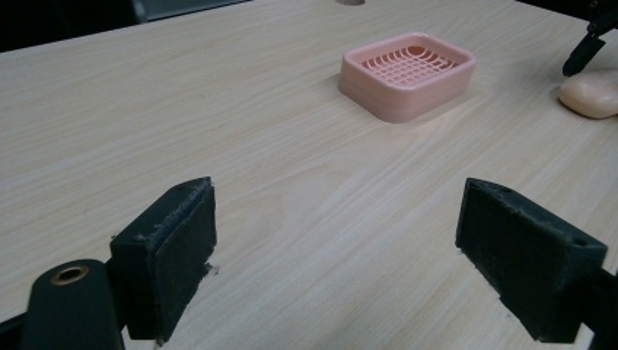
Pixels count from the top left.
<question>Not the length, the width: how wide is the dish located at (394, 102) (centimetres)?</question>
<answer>around 13.2 centimetres</answer>
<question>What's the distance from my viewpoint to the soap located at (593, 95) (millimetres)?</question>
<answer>around 298 millimetres</answer>
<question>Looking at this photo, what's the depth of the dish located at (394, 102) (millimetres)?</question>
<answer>around 273 millimetres</answer>
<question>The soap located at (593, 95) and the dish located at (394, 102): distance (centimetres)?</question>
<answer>around 19.9 centimetres</answer>
